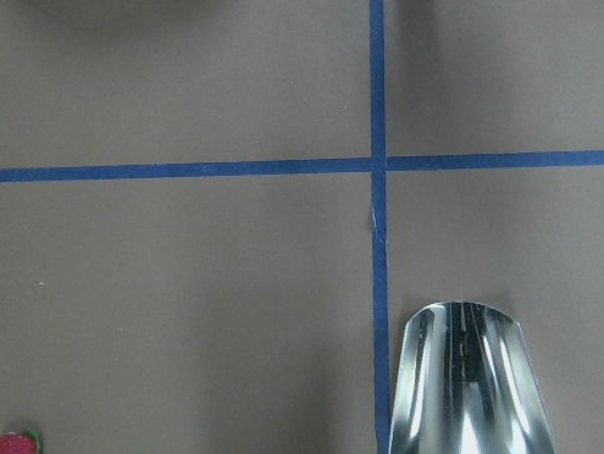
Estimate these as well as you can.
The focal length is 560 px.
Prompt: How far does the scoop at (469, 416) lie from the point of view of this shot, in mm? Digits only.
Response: 343

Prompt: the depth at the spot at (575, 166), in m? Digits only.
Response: 0.366

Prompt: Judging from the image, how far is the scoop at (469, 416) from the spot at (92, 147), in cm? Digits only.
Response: 31.8

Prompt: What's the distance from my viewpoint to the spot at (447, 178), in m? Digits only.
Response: 0.377

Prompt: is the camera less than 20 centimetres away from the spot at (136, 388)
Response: Nope.

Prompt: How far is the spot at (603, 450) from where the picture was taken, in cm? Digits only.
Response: 34.7

